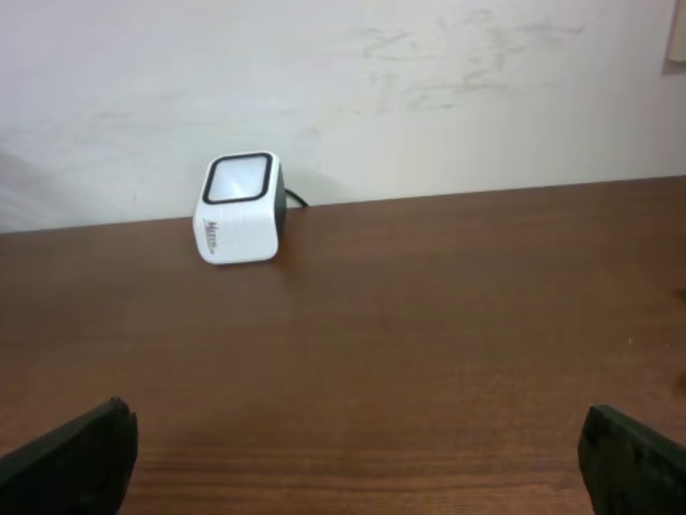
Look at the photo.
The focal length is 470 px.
Please verify whether the lens is less than 200 cm from point (109, 235). Format: JSON

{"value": true}

Please verify whether the lens is less than 20 cm from point (519, 459). Format: JSON

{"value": false}

Please verify whether the lens is less than 4 cm from point (95, 435). Format: JSON

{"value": false}

Please verify whether the lens is less than 90 cm from point (265, 145). Format: JSON

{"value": true}

Please verify whether the lens is less than 70 cm from point (269, 170). Format: JSON

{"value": true}

